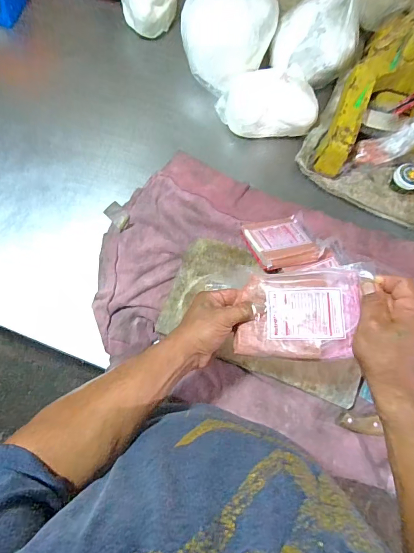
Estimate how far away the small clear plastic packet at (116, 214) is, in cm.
65.6
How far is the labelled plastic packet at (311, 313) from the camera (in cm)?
42.6
